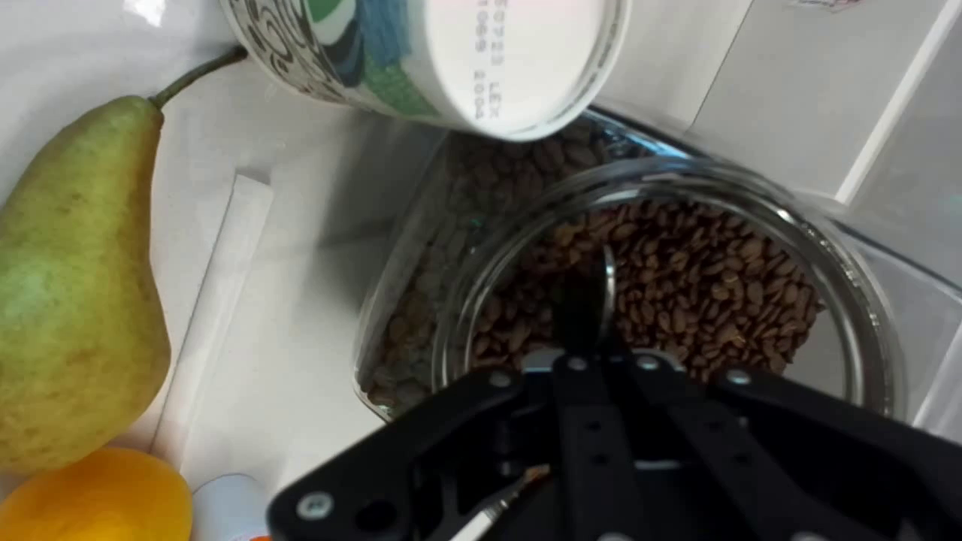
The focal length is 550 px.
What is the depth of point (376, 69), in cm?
13.4
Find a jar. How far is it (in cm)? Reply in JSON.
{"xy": [502, 190], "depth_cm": 18.0}
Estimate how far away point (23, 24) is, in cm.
15.8
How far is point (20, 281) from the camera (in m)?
0.148
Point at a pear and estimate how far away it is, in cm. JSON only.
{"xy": [85, 344], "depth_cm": 15.3}
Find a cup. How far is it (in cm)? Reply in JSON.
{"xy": [482, 66], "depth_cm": 12.7}
